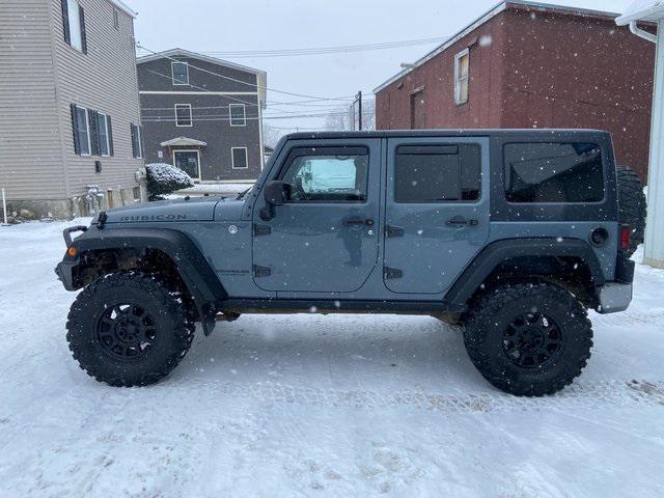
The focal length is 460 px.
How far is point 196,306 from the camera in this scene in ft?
11.1

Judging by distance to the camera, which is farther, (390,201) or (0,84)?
(0,84)

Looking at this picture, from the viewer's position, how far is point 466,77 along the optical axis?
1468cm

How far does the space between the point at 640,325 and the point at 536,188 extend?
2463 millimetres

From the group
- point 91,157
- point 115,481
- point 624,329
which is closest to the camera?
point 115,481

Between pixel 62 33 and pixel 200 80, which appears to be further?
pixel 200 80

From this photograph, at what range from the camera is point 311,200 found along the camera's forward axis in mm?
3357

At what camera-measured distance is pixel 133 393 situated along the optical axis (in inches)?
128

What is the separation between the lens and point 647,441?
2.68 metres

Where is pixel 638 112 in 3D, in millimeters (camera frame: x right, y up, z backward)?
(8723, 3882, -13117)

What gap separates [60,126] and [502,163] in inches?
508

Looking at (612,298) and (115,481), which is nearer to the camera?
(115,481)

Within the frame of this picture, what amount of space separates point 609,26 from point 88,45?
15.6 metres

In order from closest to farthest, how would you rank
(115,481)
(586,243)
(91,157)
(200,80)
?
(115,481), (586,243), (91,157), (200,80)

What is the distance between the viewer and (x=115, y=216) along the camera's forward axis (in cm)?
354

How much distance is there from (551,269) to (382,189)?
1.36 meters

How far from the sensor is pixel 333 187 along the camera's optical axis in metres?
3.38

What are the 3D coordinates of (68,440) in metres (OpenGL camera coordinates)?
(-1.53, -1.11, -2.68)

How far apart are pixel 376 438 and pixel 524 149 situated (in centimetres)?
220

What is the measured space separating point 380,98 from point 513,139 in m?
22.6

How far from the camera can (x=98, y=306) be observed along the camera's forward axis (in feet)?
10.9

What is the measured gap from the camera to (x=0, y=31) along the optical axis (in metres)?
12.2

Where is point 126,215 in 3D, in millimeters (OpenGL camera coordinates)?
(-1571, 257, -3518)
